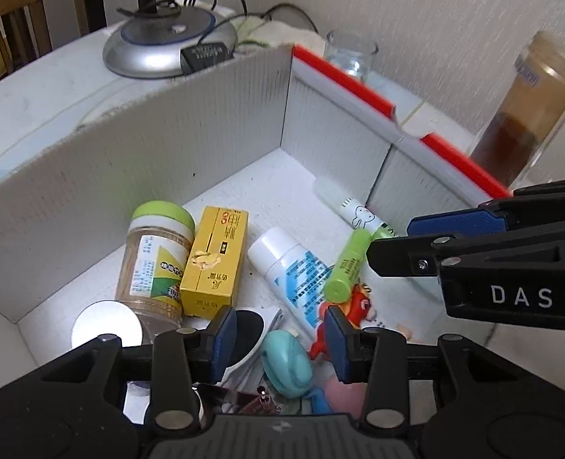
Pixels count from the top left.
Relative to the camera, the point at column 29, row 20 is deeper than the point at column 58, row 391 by 26.1 inches.
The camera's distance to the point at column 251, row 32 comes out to 17.5 inches.
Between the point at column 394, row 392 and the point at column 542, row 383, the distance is 1.4 inches.
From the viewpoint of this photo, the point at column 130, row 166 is 8.4 inches away.
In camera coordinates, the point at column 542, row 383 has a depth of 2.4 inches.
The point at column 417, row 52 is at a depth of 17.3 inches.
